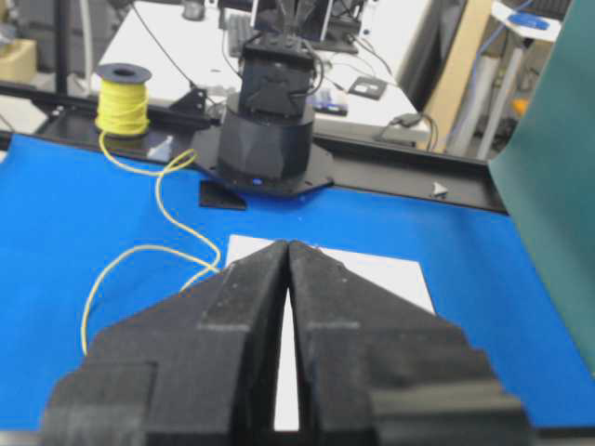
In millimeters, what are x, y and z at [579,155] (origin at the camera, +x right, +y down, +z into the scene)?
(265, -71, 560)

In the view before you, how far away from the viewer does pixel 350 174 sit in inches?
33.58

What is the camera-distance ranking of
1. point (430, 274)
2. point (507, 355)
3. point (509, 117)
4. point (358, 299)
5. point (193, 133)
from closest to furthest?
point (358, 299)
point (507, 355)
point (430, 274)
point (193, 133)
point (509, 117)

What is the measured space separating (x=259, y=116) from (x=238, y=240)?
0.143m

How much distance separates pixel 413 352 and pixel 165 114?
33.40 inches

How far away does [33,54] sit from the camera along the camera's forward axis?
291.1 centimetres

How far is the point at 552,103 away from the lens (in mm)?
617

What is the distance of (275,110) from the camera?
26.24 inches

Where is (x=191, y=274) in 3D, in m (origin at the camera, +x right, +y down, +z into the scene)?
(-0.099, 0.041, 0.581)

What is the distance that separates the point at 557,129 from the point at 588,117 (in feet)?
0.173

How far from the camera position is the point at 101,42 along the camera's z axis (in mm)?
2648

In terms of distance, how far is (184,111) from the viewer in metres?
0.906

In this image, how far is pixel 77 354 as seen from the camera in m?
0.468

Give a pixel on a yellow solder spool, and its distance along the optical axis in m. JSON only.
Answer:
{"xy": [122, 97], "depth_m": 0.789}

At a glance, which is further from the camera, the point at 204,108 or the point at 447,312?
the point at 204,108

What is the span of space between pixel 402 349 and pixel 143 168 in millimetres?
705

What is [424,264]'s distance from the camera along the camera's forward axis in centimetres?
67.7

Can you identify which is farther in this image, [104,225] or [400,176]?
[400,176]
